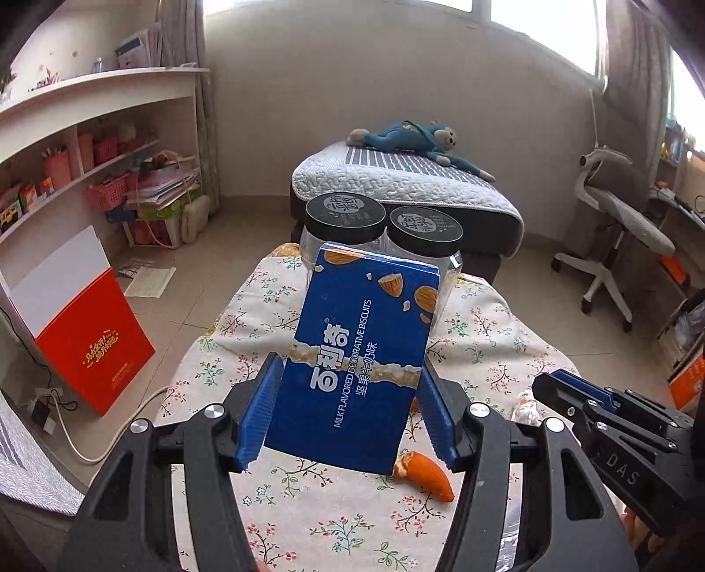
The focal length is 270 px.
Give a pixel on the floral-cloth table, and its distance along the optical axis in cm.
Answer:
(484, 334), 37.7 cm

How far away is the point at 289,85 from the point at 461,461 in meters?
1.224

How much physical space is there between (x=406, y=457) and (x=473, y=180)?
65.1cm

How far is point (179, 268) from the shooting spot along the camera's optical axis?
0.867 meters

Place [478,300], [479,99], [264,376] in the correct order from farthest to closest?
[479,99] → [478,300] → [264,376]

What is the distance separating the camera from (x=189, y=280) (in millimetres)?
827

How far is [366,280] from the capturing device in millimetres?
112

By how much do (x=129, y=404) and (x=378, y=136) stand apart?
102.9 centimetres

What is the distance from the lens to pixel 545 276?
1.017 meters

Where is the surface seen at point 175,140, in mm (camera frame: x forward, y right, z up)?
(882, -758, 667)

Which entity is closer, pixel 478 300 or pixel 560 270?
pixel 478 300

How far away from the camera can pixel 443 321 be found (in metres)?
0.391

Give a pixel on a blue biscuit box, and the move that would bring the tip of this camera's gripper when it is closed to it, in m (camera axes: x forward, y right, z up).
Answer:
(361, 352), offset (-0.027, 0.006, 0.011)

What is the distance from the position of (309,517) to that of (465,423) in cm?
21.5

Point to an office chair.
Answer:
(617, 229)

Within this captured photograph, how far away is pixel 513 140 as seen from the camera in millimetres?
908

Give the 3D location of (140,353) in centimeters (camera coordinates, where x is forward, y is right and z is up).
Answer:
(53.5, -52.8, -15.8)

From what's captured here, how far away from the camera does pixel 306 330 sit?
0.106m

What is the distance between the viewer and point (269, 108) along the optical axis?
3.028 feet

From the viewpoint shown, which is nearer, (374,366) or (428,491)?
(374,366)
